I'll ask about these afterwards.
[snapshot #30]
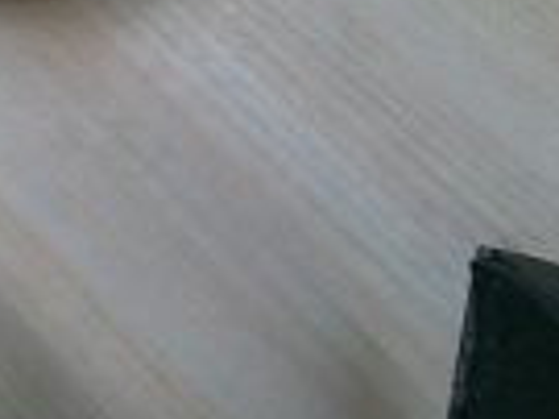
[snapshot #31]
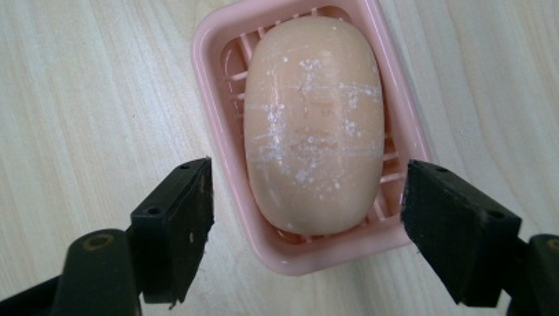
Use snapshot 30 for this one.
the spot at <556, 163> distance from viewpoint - 14.0 cm.
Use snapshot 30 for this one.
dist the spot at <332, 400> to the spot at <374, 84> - 4.6 cm.
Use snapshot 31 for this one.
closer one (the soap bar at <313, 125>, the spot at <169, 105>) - The soap bar at <313, 125>.
